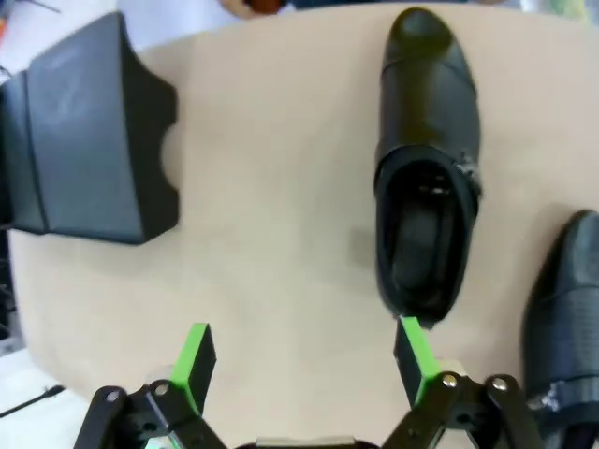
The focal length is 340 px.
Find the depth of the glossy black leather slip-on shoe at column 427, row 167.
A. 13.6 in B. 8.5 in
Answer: B. 8.5 in
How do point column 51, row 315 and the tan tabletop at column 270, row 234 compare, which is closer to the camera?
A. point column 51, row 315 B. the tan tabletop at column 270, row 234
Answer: B. the tan tabletop at column 270, row 234
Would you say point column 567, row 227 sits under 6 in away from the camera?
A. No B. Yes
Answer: A. No
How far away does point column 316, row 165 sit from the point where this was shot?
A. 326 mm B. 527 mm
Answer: A. 326 mm
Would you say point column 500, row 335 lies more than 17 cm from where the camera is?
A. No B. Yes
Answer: B. Yes
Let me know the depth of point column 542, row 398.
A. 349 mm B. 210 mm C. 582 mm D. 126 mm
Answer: B. 210 mm
